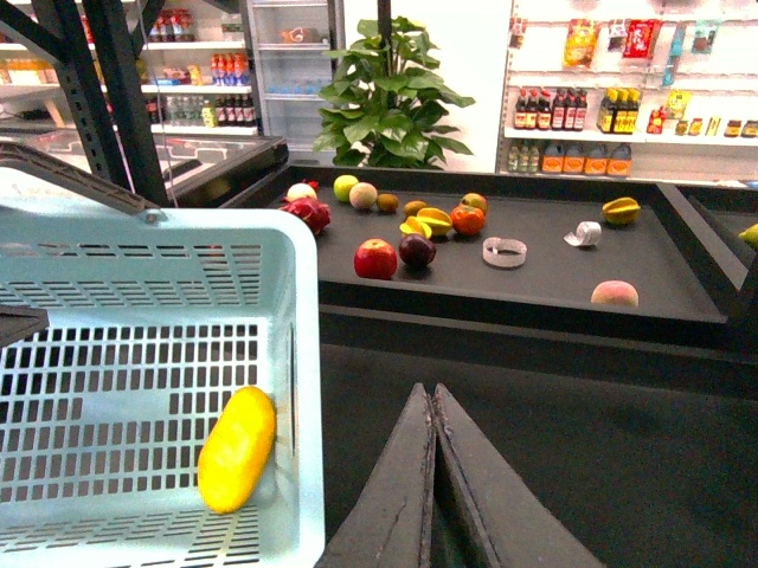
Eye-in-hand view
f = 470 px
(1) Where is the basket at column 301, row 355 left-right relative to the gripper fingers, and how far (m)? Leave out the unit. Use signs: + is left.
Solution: +0.068
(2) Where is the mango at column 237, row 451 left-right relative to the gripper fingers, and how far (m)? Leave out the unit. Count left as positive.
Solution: +0.146
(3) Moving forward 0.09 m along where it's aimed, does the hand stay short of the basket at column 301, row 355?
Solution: Yes.
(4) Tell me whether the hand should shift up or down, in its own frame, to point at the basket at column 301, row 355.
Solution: down
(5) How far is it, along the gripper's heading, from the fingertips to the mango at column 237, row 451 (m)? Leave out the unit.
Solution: 0.238
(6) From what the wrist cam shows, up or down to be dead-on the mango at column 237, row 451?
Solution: down
